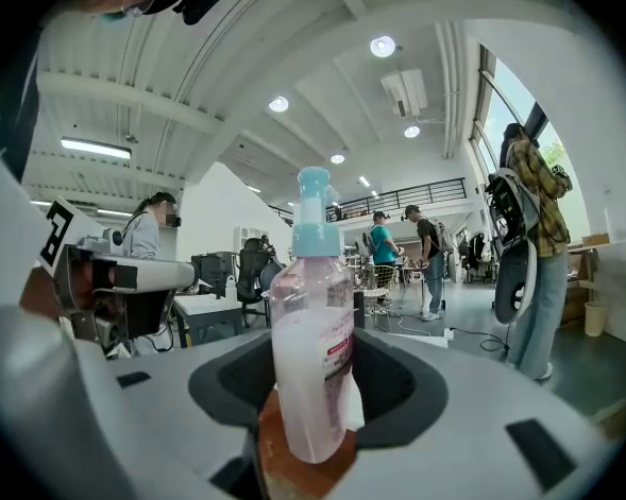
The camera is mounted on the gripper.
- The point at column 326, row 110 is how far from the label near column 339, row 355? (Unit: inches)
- 243.3 inches
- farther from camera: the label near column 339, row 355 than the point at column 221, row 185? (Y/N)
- N
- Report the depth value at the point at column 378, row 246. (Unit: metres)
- 2.503 metres
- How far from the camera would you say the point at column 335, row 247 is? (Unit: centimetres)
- 7.9 centimetres
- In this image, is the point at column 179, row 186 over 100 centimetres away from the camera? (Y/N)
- Y
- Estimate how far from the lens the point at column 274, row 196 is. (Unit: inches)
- 350.7 inches
